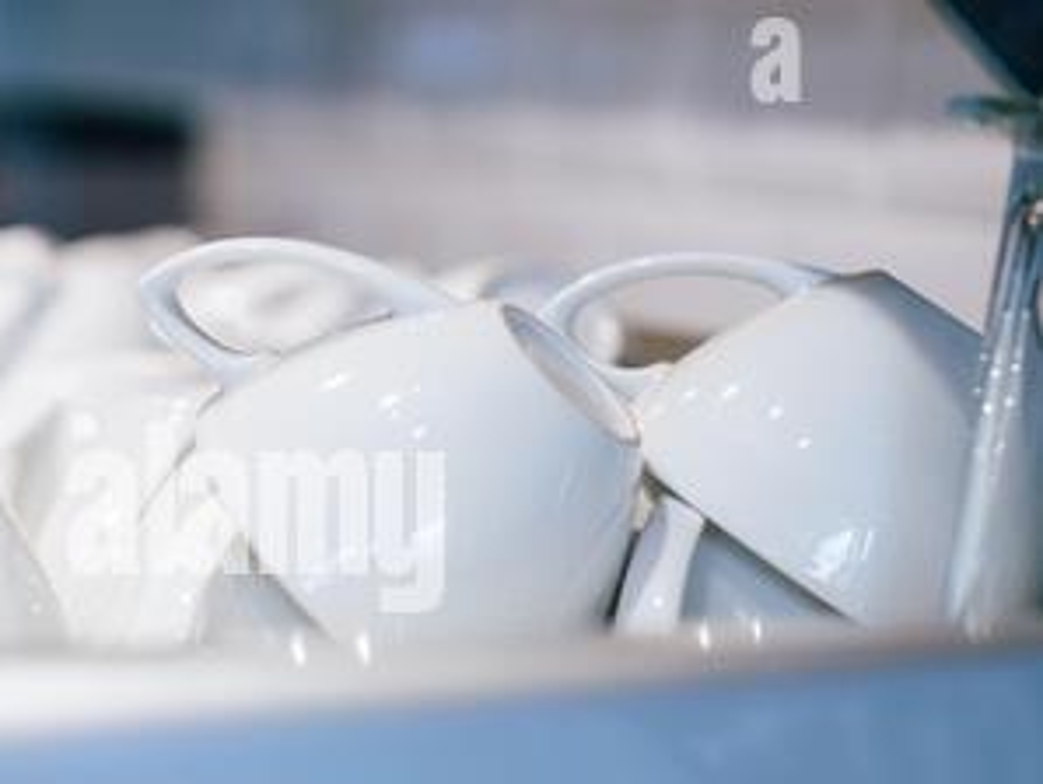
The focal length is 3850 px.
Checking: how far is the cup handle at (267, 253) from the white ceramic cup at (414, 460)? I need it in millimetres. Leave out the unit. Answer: 64
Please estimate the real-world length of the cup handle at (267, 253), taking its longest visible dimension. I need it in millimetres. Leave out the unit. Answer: 60
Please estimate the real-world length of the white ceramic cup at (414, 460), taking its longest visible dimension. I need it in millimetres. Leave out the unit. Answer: 101
